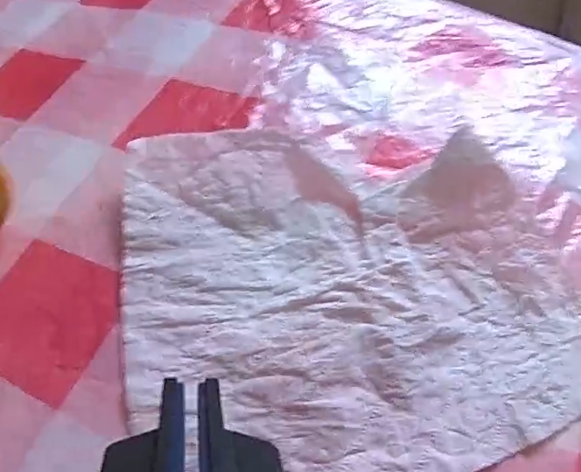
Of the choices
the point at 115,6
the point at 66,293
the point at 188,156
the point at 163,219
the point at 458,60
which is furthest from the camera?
the point at 115,6

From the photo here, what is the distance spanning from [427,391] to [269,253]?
0.252 feet

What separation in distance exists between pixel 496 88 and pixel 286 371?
0.199 m

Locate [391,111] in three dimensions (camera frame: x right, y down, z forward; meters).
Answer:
(0.050, -0.060, 0.256)

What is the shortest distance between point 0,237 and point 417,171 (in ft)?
0.590

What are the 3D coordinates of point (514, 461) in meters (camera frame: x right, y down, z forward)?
(0.076, 0.071, 0.155)

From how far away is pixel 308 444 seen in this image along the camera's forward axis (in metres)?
0.158

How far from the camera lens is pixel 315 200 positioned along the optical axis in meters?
0.218

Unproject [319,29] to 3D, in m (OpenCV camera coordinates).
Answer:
(0.020, -0.120, 0.300)

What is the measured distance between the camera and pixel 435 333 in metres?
0.185

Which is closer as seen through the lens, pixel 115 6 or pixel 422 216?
pixel 422 216

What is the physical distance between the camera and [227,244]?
204 millimetres

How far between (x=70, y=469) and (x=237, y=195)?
12.3cm

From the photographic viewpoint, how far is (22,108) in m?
0.256

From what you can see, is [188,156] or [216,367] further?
[188,156]

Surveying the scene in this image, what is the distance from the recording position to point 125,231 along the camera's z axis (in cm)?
20.4

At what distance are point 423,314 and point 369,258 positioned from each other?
0.098 feet

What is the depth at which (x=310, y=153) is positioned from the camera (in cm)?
23.4

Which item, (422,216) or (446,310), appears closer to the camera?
(446,310)

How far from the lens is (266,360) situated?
6.90 inches

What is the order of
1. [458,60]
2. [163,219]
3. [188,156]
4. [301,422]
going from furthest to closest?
[458,60] > [188,156] > [163,219] > [301,422]

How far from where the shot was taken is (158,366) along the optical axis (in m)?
0.171

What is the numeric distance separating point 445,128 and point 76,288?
0.597 ft
